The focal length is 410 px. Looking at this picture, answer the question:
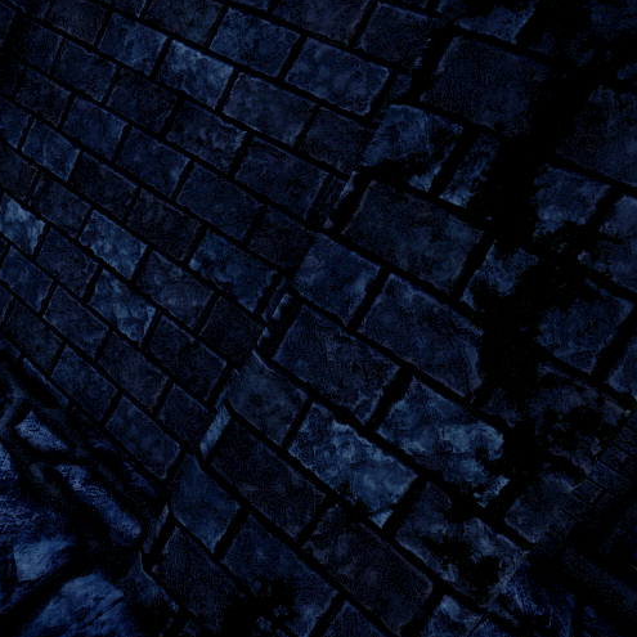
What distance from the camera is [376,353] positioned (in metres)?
1.01

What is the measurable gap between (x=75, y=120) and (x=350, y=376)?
174 centimetres

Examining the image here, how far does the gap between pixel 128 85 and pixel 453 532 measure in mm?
2000

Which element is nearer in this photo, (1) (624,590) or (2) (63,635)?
(2) (63,635)

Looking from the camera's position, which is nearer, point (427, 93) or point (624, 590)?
point (427, 93)

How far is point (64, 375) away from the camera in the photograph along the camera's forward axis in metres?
1.79

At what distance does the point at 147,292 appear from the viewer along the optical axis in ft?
5.43

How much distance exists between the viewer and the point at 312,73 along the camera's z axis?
144cm

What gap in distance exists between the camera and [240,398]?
1.14m

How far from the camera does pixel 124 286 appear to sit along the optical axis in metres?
1.70

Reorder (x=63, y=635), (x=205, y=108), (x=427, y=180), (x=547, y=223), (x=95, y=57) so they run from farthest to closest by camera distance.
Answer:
1. (x=95, y=57)
2. (x=205, y=108)
3. (x=63, y=635)
4. (x=427, y=180)
5. (x=547, y=223)

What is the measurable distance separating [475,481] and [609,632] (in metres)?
4.00

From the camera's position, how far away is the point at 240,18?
61.6 inches

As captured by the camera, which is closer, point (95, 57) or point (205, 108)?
point (205, 108)

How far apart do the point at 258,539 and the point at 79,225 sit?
4.92 ft

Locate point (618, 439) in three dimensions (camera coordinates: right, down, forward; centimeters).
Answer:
(262, 106, 351)

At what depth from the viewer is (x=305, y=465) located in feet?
3.47

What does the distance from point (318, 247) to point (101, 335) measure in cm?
113

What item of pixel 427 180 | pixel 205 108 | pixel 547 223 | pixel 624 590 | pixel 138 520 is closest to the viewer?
pixel 547 223

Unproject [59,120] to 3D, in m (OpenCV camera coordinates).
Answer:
(-1.15, -0.88, 1.89)

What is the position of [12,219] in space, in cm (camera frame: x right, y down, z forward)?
(-143, -46, 197)

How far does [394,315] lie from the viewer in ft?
3.27

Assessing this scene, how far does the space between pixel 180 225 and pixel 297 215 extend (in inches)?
19.5
